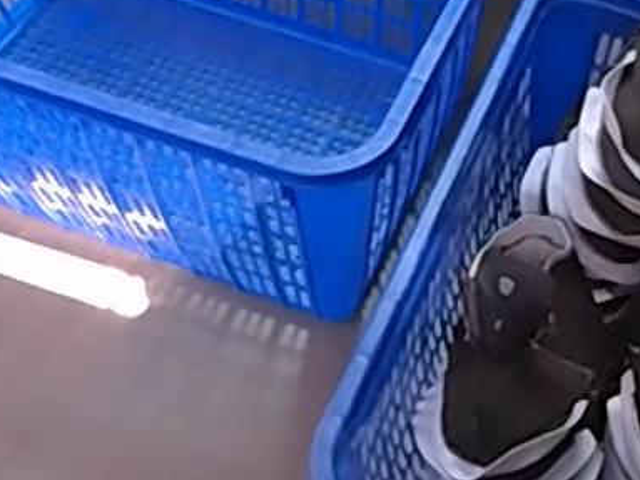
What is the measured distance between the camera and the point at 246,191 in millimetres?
1197

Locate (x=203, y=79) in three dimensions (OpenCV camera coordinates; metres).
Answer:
(-0.176, -0.254, 1.658)

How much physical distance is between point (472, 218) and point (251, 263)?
0.307m

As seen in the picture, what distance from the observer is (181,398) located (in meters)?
1.353

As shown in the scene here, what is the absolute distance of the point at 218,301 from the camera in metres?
1.411

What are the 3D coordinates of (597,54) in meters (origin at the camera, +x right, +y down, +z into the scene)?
(0.355, -0.238, 1.257)

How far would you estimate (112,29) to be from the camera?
1718 mm

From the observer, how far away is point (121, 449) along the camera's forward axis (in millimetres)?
1340

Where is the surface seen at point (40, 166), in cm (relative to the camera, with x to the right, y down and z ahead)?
(-34.1, -9.3, 135.3)

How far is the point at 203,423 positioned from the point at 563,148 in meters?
0.577

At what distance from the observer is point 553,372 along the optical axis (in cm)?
105.7

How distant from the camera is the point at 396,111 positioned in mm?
1058

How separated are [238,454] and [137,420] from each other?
136 mm

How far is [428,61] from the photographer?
3.606 feet

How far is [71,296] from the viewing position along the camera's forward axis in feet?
4.716
